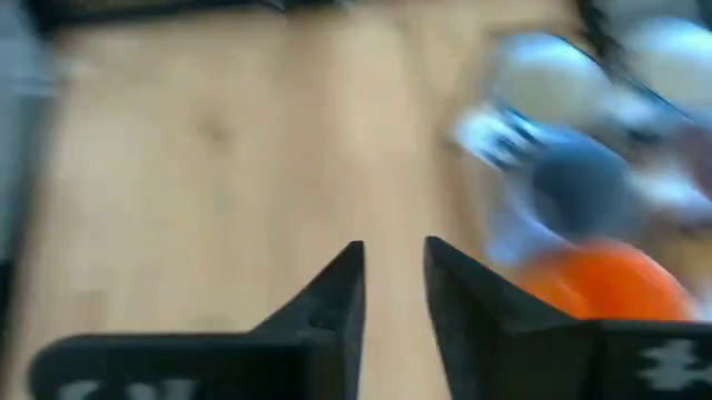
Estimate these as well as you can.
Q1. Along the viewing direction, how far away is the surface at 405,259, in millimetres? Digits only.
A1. 390

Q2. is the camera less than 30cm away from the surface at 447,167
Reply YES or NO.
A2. NO

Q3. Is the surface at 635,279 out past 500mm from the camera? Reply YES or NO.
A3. NO

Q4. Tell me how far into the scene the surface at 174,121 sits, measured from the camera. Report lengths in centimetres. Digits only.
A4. 43.3

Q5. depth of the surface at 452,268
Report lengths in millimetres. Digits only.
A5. 85

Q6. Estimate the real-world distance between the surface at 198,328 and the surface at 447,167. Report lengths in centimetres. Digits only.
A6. 30.9

